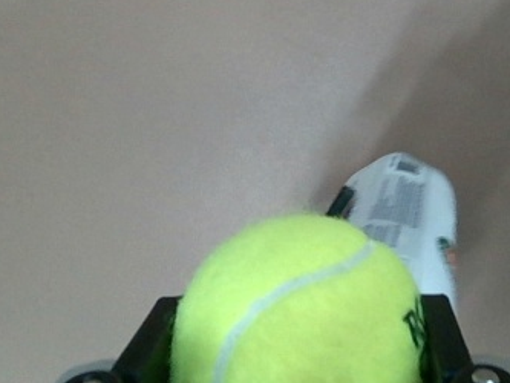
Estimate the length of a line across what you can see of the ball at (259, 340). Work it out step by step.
Physical size ~ 5.6 cm
Edge pixels: (172, 340), (421, 340)
Apparent size = 421 - 172 = 249 px
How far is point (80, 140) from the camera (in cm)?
53.1
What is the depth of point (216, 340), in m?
0.123
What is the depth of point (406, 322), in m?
0.133
